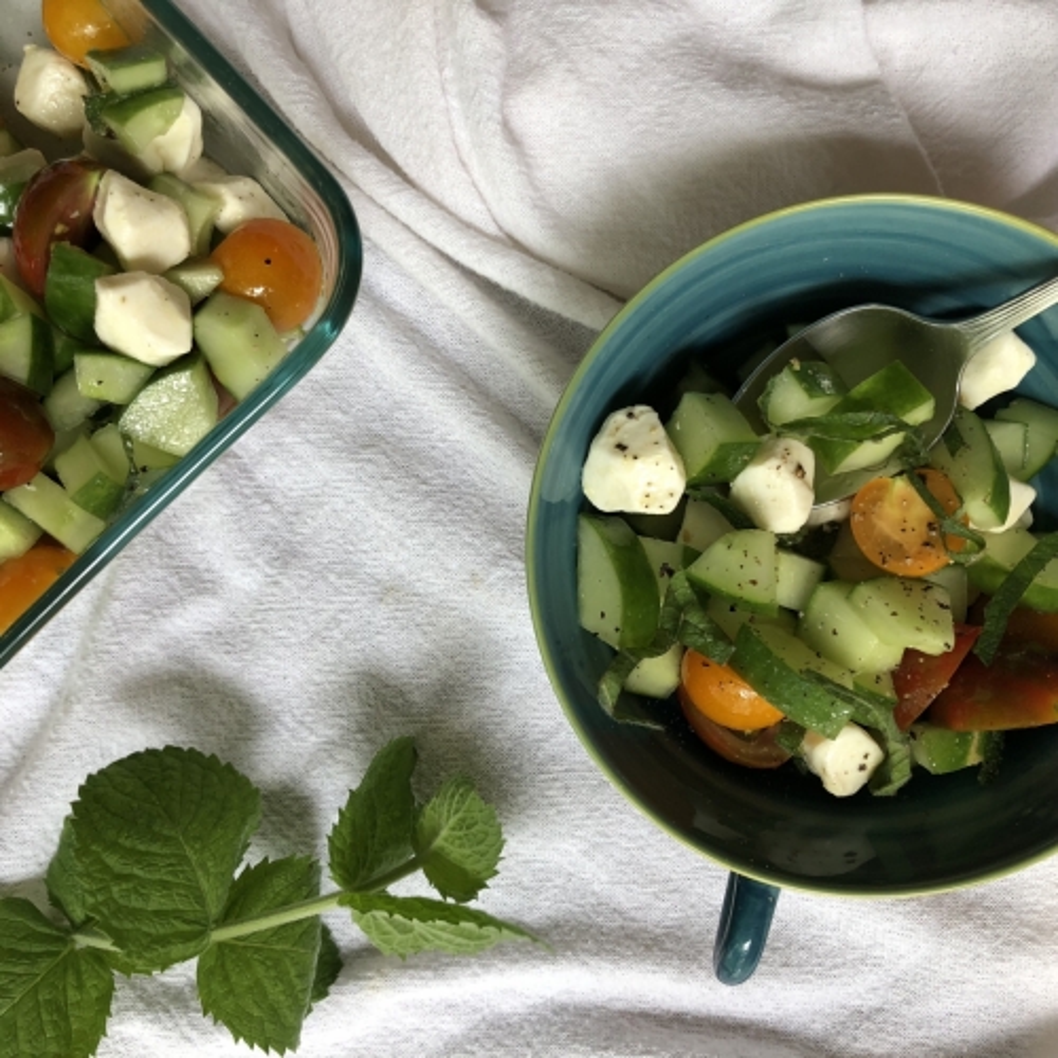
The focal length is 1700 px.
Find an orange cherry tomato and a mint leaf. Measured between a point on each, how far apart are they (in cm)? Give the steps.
Orange cherry tomato: at (904, 525), depth: about 33.6 cm
Mint leaf: at (159, 849), depth: about 36.7 cm
Difference across the image: about 16.9 cm
Depth difference = 36.7 - 33.6 = 3.1 cm
Total distance = sqrt(difference across the image^2 + depth difference^2) = sqrt(16.9^2 + 3.1^2) = 17.2 cm
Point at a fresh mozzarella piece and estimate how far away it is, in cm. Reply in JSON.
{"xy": [633, 464], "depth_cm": 32.4}
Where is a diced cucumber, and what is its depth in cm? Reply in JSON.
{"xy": [614, 582], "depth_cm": 33.1}
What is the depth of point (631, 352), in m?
0.332
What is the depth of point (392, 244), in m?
0.377
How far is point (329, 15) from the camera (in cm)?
38.0
